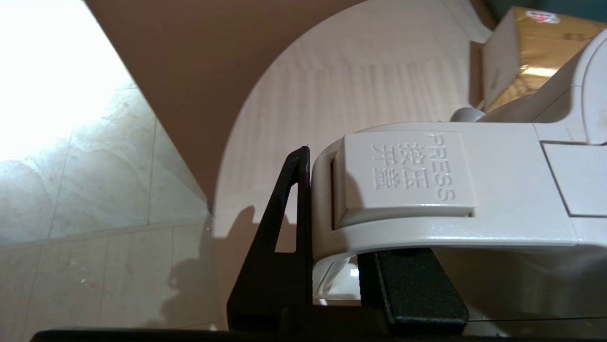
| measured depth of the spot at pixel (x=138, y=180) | 1248 millimeters. |
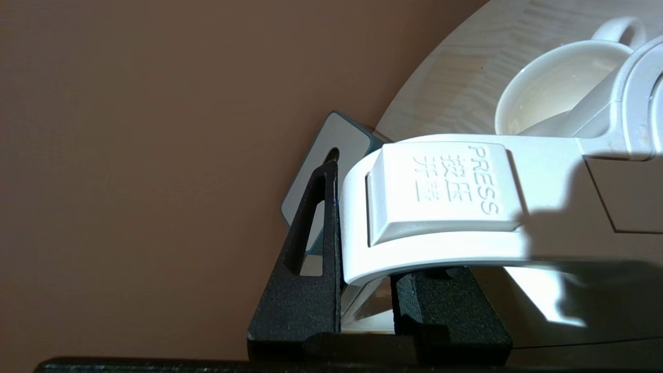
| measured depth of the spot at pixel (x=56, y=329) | 443 millimeters. |
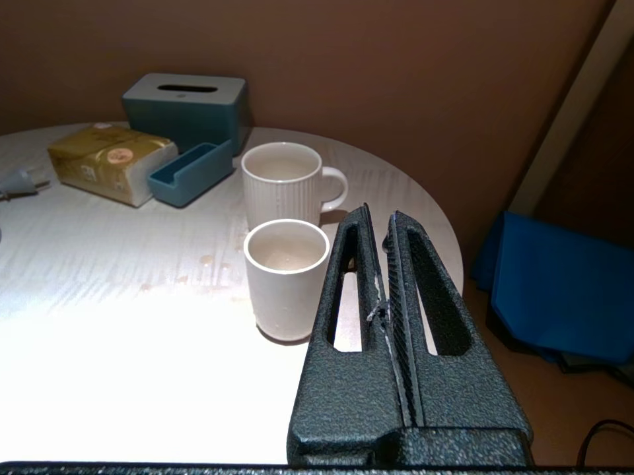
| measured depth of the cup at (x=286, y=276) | 339 millimeters. |
